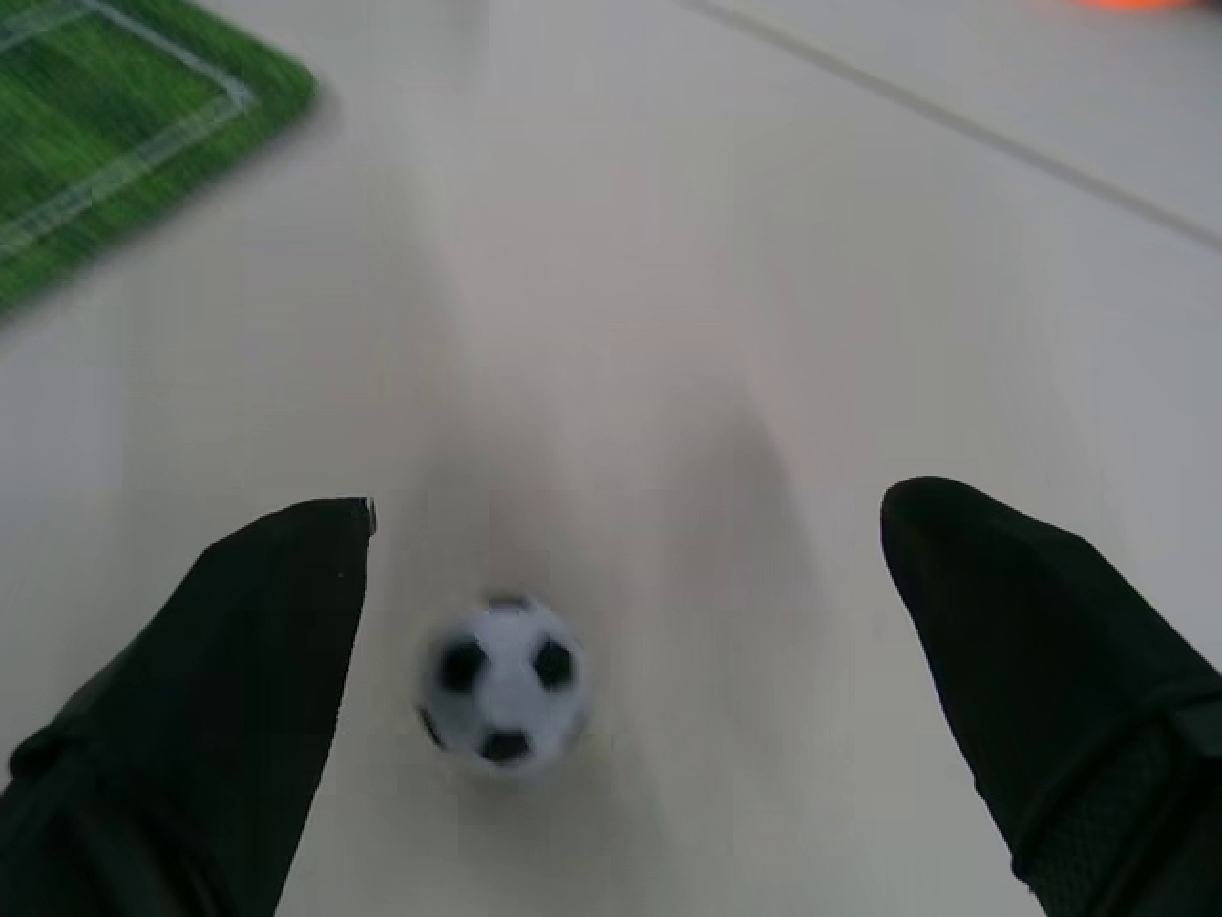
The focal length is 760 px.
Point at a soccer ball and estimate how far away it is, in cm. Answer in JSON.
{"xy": [506, 677], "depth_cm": 9.4}
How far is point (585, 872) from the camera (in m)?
0.101
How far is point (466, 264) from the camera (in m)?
0.159
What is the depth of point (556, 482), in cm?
13.6
